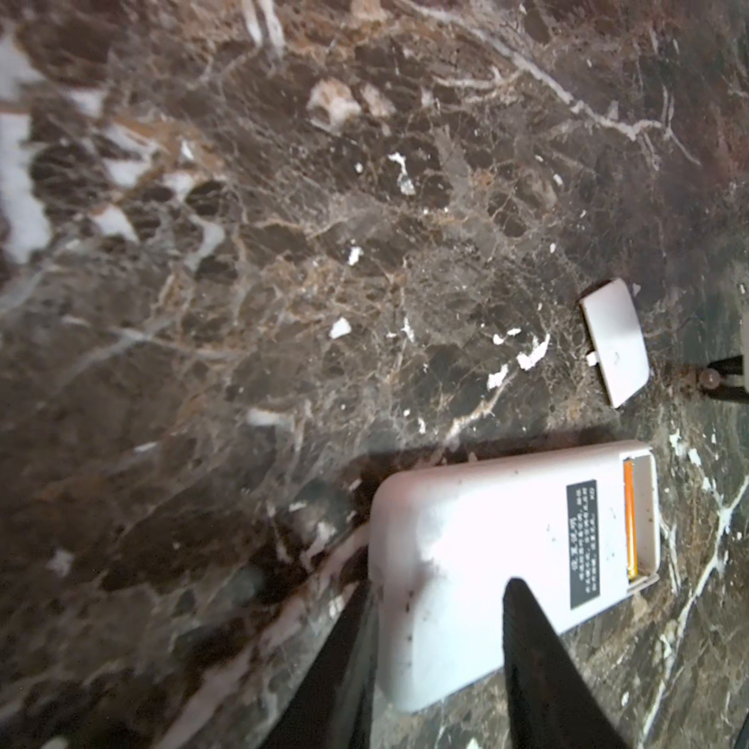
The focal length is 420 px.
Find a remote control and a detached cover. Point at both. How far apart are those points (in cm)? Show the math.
Remote control: pixel (499, 518), depth ≈ 11.9 cm
Detached cover: pixel (616, 341), depth ≈ 18.7 cm
Gap in the image plane ≈ 8.0 cm
Depth gap = 18.7 - 11.9 = 6.8 cm
Straight-line distance = sqrt(gap in the image plane^2 + depth gap^2) = sqrt(8.0^2 + 6.8^2) = 10.5 cm
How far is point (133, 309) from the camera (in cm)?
8.8
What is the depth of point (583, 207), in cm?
18.8
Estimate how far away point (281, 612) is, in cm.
10.1
